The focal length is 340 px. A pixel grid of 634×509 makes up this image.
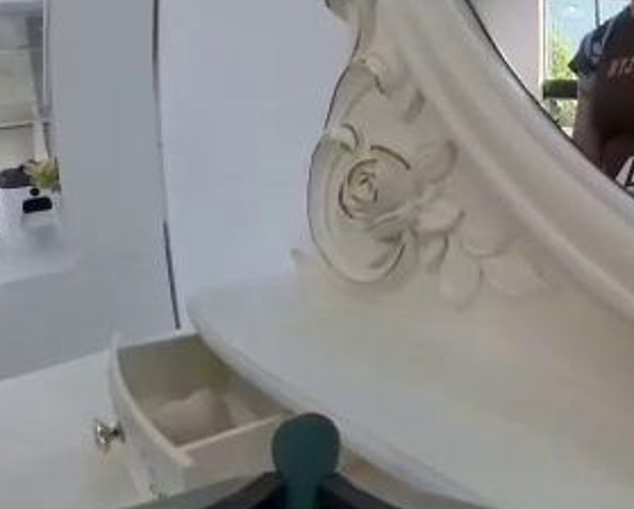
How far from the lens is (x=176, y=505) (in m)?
0.071

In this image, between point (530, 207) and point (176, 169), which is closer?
point (530, 207)

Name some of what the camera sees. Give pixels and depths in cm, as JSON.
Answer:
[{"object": "slim dark-green makeup stick", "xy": [303, 498], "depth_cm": 8.7}]

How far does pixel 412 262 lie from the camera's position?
25.0cm

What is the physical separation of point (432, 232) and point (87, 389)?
0.349 meters

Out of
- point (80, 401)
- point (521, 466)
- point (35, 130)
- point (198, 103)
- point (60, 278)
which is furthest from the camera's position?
point (35, 130)

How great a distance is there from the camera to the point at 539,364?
0.600ft

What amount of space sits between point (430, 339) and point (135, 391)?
0.246 m

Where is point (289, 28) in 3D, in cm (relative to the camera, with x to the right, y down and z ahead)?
(-3.1, -28.0, 39.1)

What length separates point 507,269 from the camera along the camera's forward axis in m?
0.197

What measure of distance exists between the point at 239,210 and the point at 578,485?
1.740ft

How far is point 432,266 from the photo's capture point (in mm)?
238

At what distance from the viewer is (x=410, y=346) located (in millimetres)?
227

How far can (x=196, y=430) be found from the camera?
20.4 cm

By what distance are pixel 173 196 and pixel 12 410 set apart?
61.1cm

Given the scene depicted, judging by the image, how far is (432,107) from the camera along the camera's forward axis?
22.1 cm

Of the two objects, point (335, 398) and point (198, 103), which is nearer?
point (335, 398)

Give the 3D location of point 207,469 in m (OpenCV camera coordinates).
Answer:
(-0.059, 0.114, 0.155)
